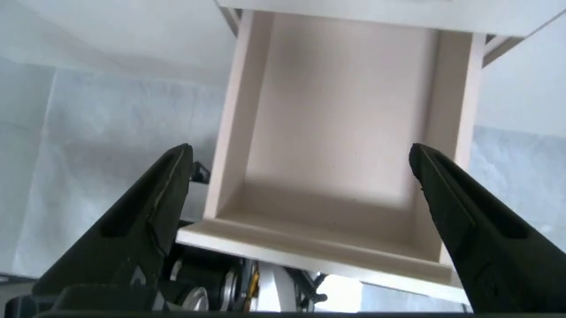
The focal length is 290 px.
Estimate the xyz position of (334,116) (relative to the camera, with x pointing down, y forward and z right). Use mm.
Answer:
(-83, 571, 105)

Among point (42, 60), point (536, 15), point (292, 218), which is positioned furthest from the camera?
point (42, 60)

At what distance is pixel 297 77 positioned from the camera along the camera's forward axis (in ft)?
1.889

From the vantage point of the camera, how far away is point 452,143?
42.3 cm

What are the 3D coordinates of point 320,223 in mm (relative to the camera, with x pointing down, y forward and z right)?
(122, 543, 73)

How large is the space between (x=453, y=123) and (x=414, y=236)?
0.204 meters

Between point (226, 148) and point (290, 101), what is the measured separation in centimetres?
18.2

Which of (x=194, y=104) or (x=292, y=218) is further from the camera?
(x=194, y=104)

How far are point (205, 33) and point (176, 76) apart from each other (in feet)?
1.144

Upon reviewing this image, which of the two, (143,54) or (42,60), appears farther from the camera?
(42,60)

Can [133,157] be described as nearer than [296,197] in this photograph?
No

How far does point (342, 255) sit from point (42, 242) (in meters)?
1.199

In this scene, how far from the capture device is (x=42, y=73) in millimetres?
1010

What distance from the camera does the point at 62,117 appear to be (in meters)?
1.052

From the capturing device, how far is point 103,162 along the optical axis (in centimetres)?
102.6

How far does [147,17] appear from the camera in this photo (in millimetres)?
452

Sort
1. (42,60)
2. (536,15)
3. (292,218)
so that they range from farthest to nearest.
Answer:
(42,60), (292,218), (536,15)

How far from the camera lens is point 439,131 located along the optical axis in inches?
18.72

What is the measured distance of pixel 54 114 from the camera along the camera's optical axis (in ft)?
3.464

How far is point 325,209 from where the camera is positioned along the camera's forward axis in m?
0.546

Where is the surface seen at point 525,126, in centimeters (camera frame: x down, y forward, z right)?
(-7.6, 68.8, 58.7)

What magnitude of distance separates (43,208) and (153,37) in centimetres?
92.7

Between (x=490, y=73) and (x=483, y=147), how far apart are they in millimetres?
500
